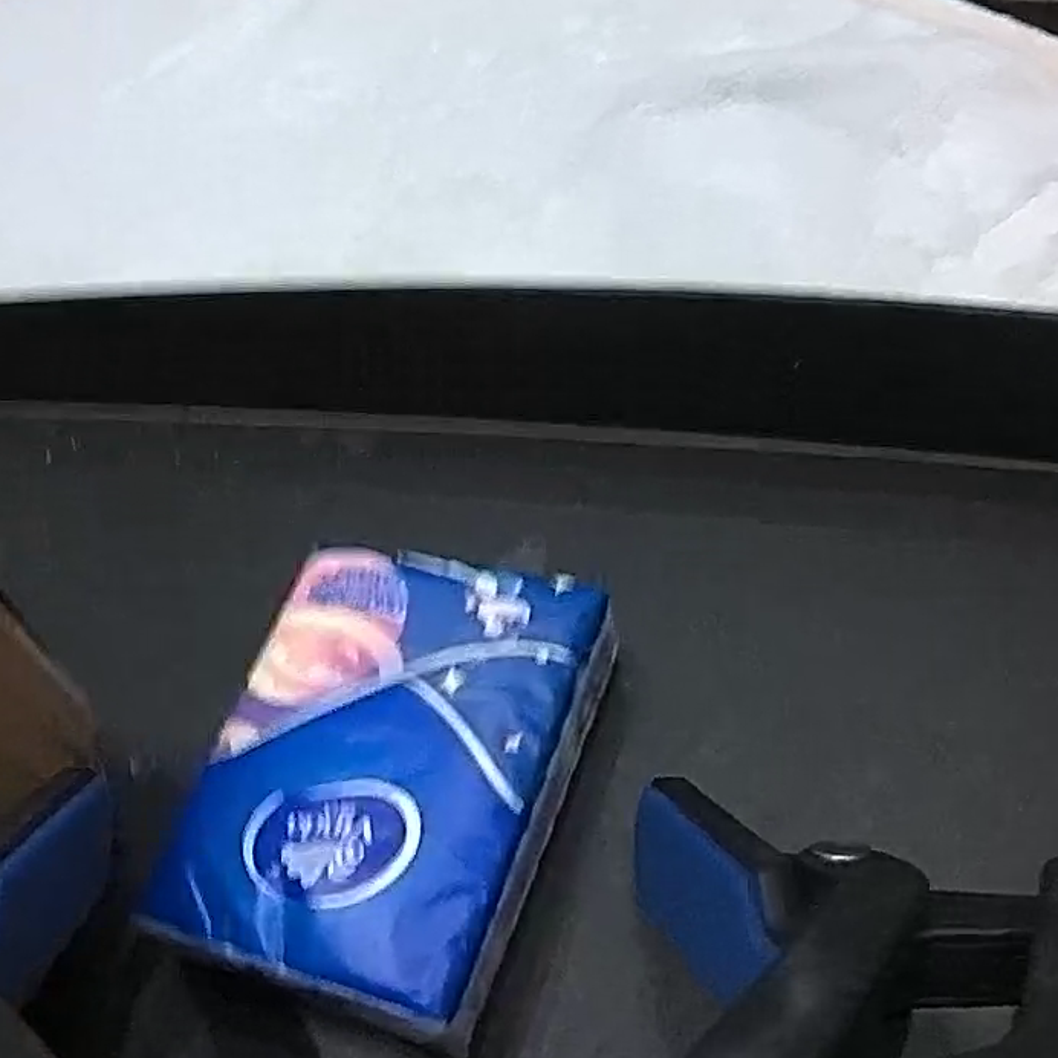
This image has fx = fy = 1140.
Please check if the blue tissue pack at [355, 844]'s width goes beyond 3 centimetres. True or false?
true
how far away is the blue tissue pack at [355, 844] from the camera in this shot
~13.8 centimetres
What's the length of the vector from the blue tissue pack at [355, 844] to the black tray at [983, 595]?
~10.1 centimetres
